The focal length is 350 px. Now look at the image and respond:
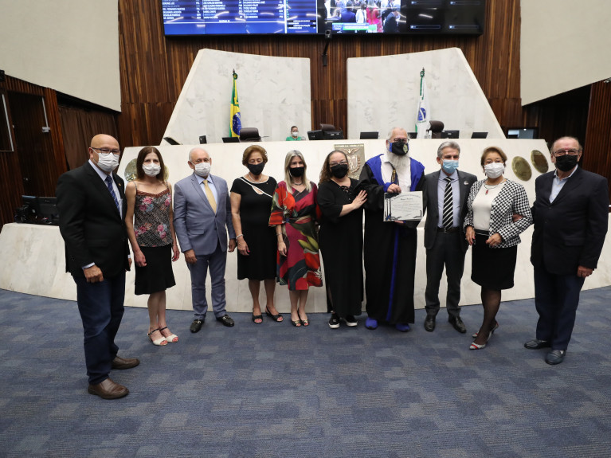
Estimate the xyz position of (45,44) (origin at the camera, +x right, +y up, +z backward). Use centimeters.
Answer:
(-557, 395, -767)

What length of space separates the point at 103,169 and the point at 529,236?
4.09 metres

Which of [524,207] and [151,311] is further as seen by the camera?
[151,311]

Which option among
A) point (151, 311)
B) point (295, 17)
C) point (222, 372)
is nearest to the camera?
point (222, 372)

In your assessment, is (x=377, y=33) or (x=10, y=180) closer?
(x=10, y=180)

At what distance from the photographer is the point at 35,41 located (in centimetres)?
743

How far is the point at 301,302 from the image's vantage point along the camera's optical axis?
3227 mm

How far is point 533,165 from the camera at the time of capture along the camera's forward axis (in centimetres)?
558

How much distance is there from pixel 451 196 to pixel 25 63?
8742 mm

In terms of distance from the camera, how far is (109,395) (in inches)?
85.9

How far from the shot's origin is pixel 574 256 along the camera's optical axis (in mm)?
2329

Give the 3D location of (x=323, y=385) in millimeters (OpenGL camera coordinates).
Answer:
(118, -993, -2250)

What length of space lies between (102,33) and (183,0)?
2380mm

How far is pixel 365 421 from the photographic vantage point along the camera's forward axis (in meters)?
1.90

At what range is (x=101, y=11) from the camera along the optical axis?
9.55m

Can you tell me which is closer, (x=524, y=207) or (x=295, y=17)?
(x=524, y=207)

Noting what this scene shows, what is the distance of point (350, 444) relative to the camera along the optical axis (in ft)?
5.72

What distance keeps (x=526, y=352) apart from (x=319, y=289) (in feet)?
5.93

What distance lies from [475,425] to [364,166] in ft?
6.35

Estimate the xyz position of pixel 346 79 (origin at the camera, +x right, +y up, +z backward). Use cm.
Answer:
(125, 449, -1060)

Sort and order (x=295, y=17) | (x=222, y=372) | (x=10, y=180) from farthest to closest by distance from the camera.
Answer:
(x=295, y=17) > (x=10, y=180) > (x=222, y=372)

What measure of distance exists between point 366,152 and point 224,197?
262 cm

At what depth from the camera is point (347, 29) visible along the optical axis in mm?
10264
